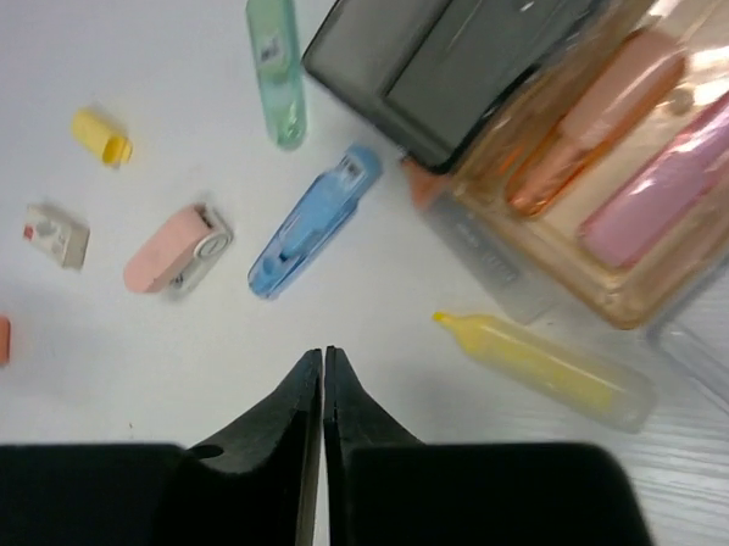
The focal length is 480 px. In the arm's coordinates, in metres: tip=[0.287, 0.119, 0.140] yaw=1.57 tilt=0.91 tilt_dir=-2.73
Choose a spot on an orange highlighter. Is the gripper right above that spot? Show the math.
Orange highlighter: at (649, 66)
Going straight down, the gripper lands at: (436, 318)
Gap right in the image ≈ 0.092 m
Gap up in the image ≈ 0.106 m
Image right, in the arm's axes = (cos(yaw), sin(yaw)) = (cos(1.57), sin(1.57)) = (0.001, 1.000)
Image up, in the arm's axes = (-sin(yaw), cos(yaw)) = (-1.000, 0.001)
Move = gap right * image right + gap up * image up = 0.092 * (0.001, 1.000) + 0.106 * (-1.000, 0.001) = (-0.106, 0.092) m
Goal = tip + move = (0.287, 0.119) + (-0.106, 0.092) = (0.181, 0.211) m
Distance to move = sqrt((-0.106)^2 + 0.092^2) = 0.140 m
Lined up (within 0.02 m)? 0.140 >= 0.02, so no
